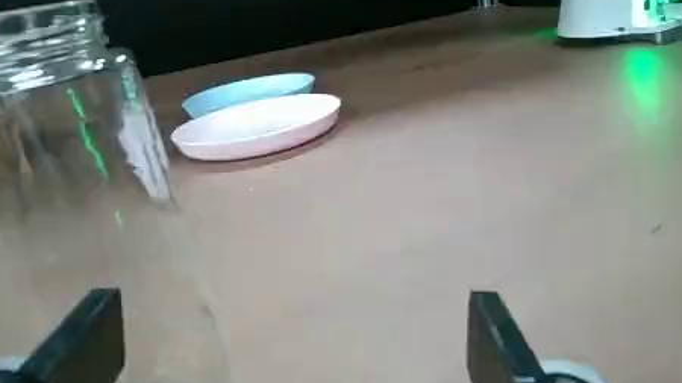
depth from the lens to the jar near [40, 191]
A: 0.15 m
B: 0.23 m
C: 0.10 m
A
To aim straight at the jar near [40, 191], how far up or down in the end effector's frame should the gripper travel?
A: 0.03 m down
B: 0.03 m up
B
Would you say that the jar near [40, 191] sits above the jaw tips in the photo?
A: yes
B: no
A
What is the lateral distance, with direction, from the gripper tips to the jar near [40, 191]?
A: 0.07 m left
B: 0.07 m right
A
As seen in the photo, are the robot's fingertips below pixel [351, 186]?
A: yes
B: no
A
